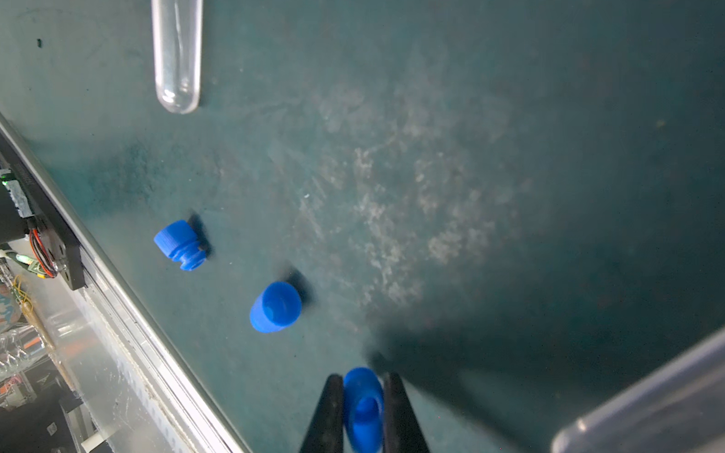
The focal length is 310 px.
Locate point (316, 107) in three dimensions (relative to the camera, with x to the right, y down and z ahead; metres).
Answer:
(-0.014, -0.033, 0.091)

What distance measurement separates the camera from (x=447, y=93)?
0.07 m

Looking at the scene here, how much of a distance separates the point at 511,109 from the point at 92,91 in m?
0.22

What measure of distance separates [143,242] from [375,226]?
0.18m

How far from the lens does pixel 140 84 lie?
140 mm

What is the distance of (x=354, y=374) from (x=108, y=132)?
191 millimetres

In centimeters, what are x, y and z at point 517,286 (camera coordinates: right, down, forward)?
(3.7, 1.3, 7.5)

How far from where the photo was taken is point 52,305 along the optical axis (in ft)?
1.42

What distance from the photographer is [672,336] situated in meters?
0.06

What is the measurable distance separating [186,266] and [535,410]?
14.3cm

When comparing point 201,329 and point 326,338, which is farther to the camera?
point 201,329

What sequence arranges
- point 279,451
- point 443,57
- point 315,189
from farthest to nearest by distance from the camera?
point 279,451 > point 315,189 > point 443,57

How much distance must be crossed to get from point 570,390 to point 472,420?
0.03 metres

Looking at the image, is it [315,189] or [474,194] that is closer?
[474,194]

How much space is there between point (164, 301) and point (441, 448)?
189mm

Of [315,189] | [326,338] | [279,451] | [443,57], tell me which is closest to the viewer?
[443,57]

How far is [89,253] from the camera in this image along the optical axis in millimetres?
259

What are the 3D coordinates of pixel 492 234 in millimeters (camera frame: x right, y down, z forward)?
(31, 2, 74)

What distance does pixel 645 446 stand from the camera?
71 mm

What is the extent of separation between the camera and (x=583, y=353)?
7.2 cm

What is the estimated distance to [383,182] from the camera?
8.6 cm

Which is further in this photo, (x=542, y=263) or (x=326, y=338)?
(x=326, y=338)

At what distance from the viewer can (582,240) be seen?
65 millimetres
